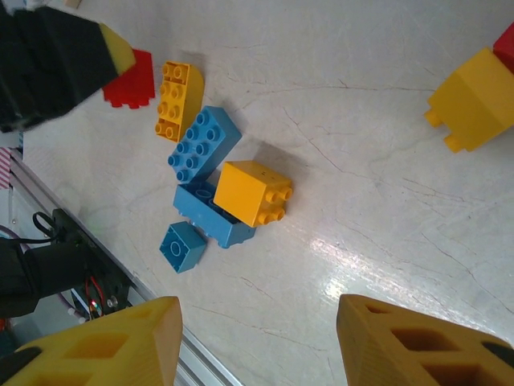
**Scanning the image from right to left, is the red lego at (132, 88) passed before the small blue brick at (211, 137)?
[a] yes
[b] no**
[b]

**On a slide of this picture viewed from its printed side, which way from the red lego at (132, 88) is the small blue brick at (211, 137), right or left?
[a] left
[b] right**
[b]

